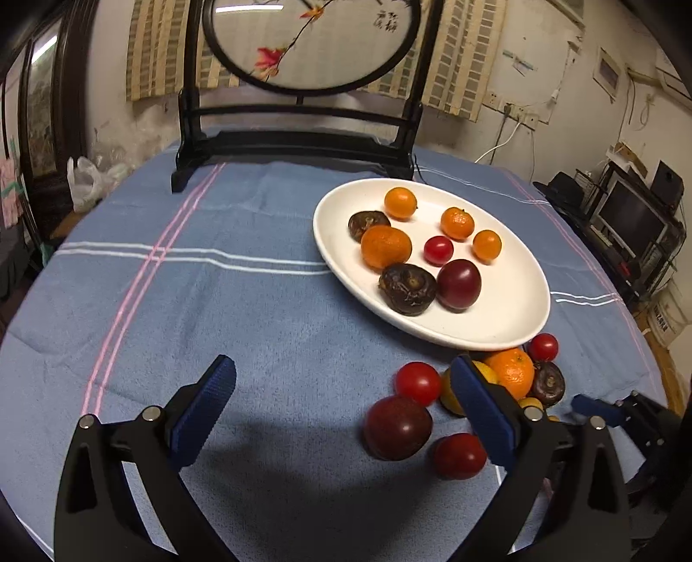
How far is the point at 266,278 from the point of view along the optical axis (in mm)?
221

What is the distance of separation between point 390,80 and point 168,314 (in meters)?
1.002

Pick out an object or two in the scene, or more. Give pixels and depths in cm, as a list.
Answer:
- dark plum (397,428): 11.9 cm

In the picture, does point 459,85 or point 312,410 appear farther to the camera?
point 459,85

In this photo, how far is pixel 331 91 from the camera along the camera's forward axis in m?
0.307

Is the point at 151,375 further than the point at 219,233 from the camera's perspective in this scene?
No

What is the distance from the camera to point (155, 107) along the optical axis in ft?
2.480

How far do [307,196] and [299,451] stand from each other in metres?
0.292

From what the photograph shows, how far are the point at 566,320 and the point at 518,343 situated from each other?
161 mm

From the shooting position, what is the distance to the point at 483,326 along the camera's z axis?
210 millimetres

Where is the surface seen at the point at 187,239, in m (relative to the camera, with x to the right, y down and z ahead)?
(-0.157, -0.046, 0.237)

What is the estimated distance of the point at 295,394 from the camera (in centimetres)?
15.7

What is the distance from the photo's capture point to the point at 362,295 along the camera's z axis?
0.175 metres

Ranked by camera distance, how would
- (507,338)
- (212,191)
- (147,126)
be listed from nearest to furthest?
(507,338) → (212,191) → (147,126)

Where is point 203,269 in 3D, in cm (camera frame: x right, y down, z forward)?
(-12.3, -1.3, 21.4)

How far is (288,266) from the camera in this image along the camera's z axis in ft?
0.773

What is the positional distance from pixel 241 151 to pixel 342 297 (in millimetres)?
300

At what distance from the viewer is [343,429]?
0.145m
